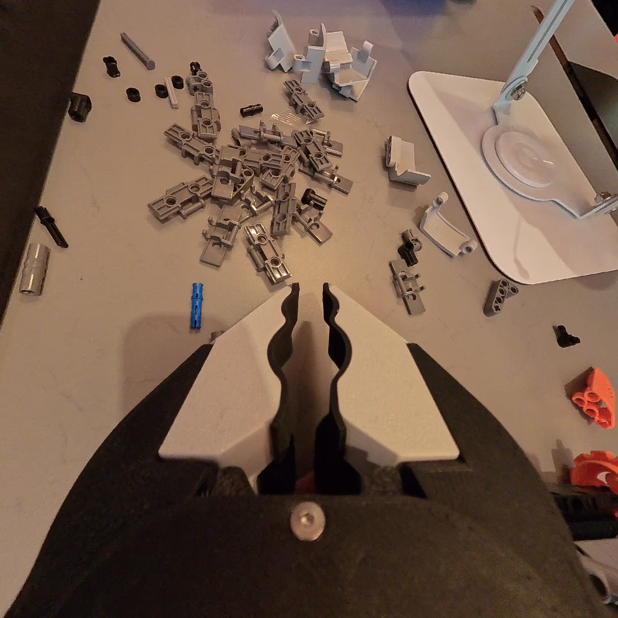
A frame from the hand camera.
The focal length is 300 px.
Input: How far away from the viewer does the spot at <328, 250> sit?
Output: Approximately 7.4 inches
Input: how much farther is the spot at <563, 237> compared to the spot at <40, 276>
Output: Approximately 4.5 inches
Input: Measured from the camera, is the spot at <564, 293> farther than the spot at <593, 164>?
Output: No
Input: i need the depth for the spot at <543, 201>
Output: Approximately 10.2 inches
